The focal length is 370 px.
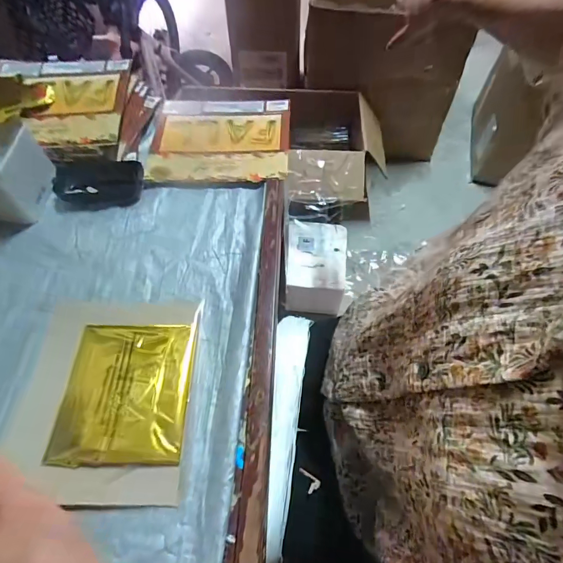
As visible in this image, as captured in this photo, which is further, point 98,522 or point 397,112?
point 397,112

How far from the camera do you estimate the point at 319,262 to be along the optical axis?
43.19 inches

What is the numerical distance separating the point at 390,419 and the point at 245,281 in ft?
0.672

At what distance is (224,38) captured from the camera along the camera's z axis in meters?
1.803

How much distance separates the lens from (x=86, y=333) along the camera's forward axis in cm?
39.2

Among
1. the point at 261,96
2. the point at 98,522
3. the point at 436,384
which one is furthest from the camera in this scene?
the point at 261,96

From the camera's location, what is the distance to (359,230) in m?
1.363

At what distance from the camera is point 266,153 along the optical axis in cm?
50.6

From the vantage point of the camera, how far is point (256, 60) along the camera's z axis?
1.371 m

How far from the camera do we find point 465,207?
146.9cm

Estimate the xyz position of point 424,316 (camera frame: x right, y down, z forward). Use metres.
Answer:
(0.111, 0.027, 0.288)

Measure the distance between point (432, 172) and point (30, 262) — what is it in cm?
144.9

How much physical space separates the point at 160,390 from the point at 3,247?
11.37 inches

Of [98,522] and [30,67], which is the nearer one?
[98,522]

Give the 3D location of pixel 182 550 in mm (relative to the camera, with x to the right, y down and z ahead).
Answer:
(-82, 222, 305)

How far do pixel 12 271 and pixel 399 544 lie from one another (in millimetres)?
498

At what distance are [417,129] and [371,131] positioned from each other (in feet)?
0.829

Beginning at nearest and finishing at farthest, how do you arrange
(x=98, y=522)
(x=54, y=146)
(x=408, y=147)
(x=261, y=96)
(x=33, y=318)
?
(x=98, y=522) → (x=33, y=318) → (x=54, y=146) → (x=261, y=96) → (x=408, y=147)

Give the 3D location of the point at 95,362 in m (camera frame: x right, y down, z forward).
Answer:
(-0.186, 0.081, 0.371)

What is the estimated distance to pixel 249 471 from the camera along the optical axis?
0.322 meters

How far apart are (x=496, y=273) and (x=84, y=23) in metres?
1.202

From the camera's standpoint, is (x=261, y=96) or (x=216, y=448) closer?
(x=216, y=448)

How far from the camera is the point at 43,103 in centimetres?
51.1
